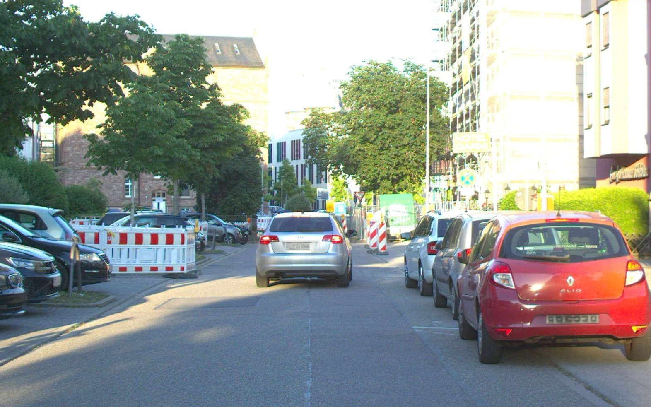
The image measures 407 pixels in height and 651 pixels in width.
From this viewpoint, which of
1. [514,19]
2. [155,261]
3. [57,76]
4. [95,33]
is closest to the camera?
[95,33]

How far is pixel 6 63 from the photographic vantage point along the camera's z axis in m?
21.1

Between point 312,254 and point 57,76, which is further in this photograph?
point 312,254

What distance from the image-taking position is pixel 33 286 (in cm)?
1798

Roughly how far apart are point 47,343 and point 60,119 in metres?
8.25

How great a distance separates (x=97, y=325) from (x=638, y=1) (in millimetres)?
36194

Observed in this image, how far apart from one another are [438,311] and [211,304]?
3668mm

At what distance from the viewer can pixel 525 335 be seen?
43.8 feet

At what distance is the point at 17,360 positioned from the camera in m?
14.7

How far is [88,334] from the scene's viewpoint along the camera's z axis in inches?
702

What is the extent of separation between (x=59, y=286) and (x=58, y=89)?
382 cm

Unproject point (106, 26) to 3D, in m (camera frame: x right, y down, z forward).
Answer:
(-3.60, -2.89, 23.37)

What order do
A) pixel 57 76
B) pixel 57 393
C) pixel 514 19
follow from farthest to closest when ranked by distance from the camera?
1. pixel 514 19
2. pixel 57 76
3. pixel 57 393

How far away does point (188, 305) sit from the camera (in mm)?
22556

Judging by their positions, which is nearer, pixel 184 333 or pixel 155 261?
pixel 184 333

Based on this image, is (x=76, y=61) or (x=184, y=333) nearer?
(x=184, y=333)

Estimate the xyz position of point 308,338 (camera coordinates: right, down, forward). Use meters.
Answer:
(-0.20, 1.57, 16.67)

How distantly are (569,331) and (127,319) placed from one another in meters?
8.33

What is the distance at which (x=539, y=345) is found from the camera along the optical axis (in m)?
13.9

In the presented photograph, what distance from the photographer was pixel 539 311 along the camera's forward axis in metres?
13.5

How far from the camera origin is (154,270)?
31355mm

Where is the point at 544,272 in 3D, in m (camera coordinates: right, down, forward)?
(2.11, 0.66, 13.61)

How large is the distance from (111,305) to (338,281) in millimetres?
5595
